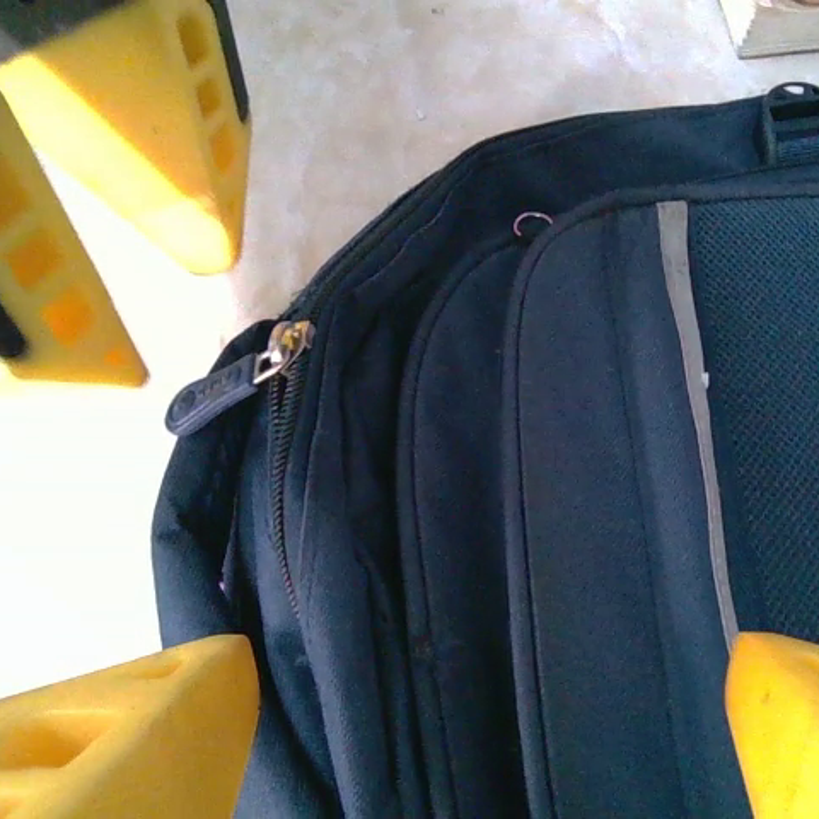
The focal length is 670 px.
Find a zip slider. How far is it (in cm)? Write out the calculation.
Location: (214, 393)
Edge pixels: (166, 427), (312, 326)
Span in the image = sqrt((312 - 166)^2 + (427 - 326)^2) = 178 px
Actual span ≈ 4.3 cm
Depth = focal length * actual span / span in the image = 670 * 4.3 / 178 = 16.2 cm
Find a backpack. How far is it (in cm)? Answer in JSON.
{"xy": [666, 383], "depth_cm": 18.2}
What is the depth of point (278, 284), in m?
0.24
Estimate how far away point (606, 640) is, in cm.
15.7
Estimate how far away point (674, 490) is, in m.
0.17
